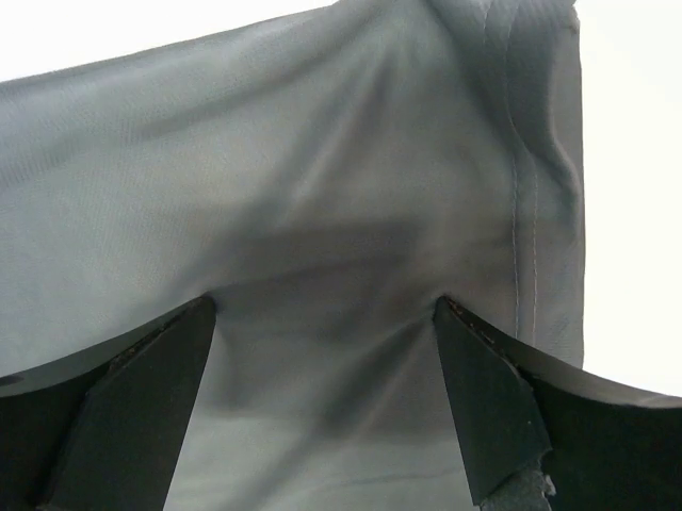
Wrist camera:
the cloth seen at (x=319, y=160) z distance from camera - 5.2 inches
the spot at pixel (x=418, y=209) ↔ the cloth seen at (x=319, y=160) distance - 1.4 inches
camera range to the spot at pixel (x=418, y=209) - 5.3 inches
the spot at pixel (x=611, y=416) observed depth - 2.1 inches
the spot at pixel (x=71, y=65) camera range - 5.0 inches
